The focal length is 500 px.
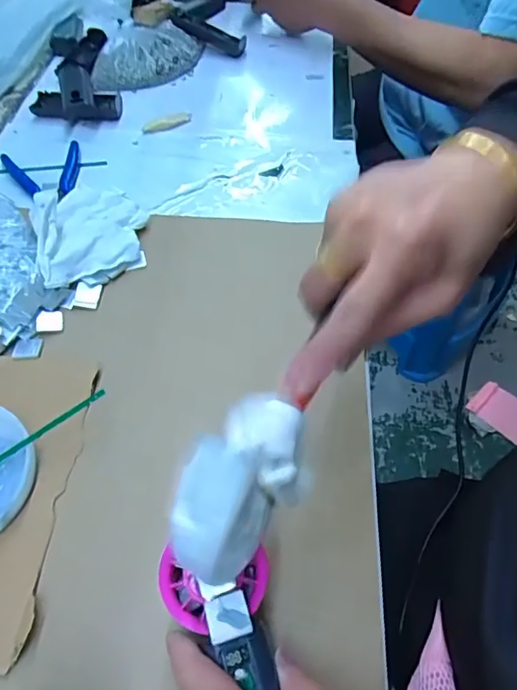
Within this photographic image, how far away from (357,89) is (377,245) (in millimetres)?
997

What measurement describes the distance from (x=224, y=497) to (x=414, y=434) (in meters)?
1.063

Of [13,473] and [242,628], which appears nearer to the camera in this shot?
[242,628]

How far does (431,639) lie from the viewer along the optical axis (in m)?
0.332

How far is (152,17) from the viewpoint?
27.24 inches

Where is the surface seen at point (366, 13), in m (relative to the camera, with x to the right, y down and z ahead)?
(0.137, -0.421, 0.633)

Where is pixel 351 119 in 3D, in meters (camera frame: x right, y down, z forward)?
(0.112, -0.271, 0.598)

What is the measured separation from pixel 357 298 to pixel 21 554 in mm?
264

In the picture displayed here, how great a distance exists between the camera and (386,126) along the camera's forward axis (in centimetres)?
90.9

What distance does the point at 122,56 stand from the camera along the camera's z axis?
0.652 metres

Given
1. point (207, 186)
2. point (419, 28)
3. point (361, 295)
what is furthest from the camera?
point (419, 28)

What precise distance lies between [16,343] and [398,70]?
584 mm

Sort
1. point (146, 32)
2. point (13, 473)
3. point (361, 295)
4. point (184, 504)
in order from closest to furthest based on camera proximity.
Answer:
point (184, 504) < point (361, 295) < point (13, 473) < point (146, 32)

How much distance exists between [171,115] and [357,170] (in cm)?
23.6

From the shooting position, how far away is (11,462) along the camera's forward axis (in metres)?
0.332

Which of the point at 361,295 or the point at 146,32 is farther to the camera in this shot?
the point at 146,32

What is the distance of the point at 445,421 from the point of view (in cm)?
118.8

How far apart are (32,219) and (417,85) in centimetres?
52.8

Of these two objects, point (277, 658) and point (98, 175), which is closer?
point (277, 658)

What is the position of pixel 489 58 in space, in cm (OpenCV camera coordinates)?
(27.8, -34.4, 59.8)

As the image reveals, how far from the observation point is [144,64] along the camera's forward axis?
64.6 cm

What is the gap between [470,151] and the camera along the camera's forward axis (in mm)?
272

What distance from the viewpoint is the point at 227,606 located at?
24.8cm
